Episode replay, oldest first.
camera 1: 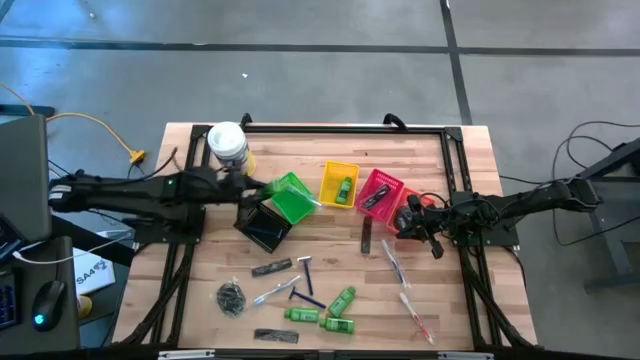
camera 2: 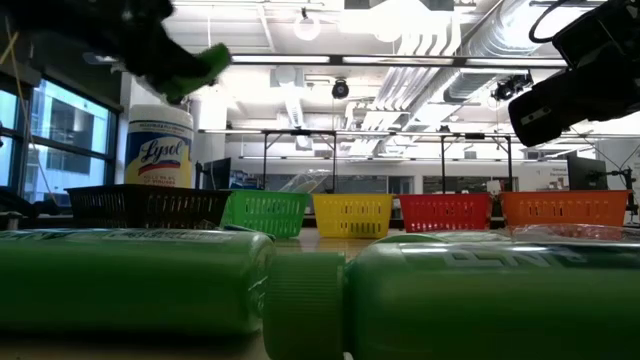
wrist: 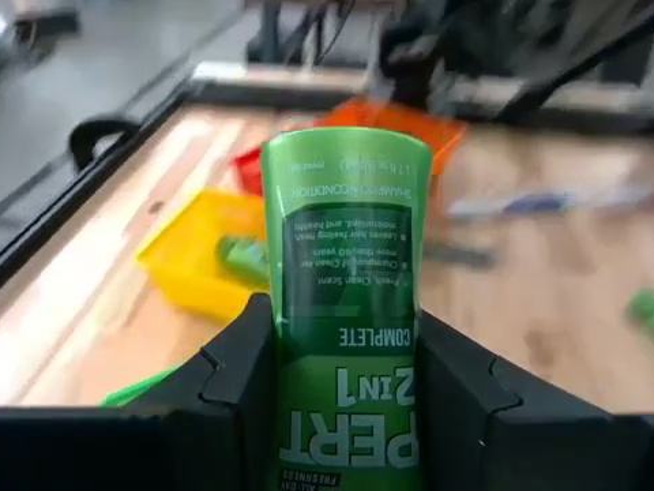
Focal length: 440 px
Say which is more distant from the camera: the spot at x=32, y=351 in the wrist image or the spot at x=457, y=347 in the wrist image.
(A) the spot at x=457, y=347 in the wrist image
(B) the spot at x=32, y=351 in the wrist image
(B) the spot at x=32, y=351 in the wrist image
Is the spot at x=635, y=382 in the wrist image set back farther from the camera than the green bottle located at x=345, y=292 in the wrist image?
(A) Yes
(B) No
(A) Yes
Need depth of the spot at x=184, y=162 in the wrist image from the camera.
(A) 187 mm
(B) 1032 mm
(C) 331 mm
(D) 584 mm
(D) 584 mm
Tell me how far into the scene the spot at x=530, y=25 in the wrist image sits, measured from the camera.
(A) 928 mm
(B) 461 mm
(B) 461 mm
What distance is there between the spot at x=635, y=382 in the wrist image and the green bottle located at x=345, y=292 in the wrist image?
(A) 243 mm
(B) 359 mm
(B) 359 mm
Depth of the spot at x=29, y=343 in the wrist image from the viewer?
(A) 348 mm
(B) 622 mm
(A) 348 mm
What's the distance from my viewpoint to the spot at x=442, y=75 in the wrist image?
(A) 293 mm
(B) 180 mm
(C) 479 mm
(C) 479 mm
